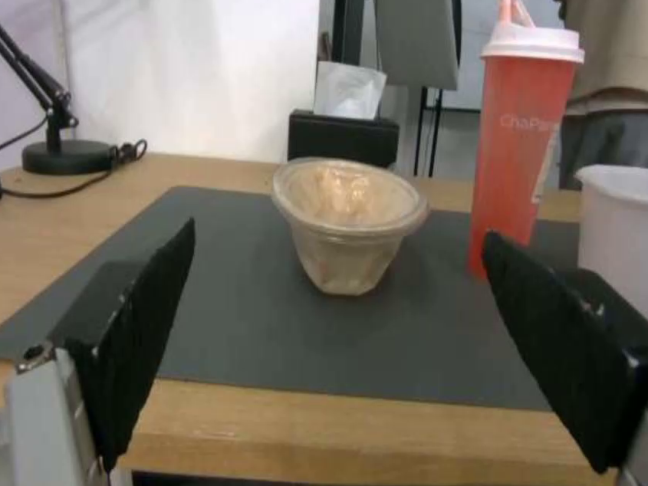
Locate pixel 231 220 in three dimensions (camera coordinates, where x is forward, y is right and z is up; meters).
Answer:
(0.487, -0.123, 0.023)

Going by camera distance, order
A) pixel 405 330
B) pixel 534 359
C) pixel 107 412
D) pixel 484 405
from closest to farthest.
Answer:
1. pixel 107 412
2. pixel 534 359
3. pixel 484 405
4. pixel 405 330

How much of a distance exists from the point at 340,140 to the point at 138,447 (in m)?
0.521

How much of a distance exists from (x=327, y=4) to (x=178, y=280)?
8.991ft

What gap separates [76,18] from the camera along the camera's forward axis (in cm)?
74.7

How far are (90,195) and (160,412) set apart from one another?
40.9 centimetres

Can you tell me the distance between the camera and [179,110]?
794mm

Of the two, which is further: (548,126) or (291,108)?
(291,108)

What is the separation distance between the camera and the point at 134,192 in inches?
21.60

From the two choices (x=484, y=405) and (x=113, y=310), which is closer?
(x=113, y=310)

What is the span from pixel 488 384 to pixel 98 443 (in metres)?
0.252

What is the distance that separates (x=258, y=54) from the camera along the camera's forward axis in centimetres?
77.6

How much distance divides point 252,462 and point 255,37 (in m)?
0.700

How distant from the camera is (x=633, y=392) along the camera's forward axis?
7.4 cm

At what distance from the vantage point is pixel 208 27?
0.761 m

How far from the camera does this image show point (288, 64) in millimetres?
783

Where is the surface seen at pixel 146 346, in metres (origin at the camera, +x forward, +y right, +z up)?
(0.094, -0.046, -0.020)

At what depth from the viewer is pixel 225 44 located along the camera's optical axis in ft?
2.524

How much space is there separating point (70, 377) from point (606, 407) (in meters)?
0.109

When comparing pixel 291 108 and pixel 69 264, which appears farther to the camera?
pixel 291 108

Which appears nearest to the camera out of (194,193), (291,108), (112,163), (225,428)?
(225,428)

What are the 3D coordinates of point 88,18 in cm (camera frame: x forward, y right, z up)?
(74.7, -49.0, 35.0)

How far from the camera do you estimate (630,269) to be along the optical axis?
1.095 feet
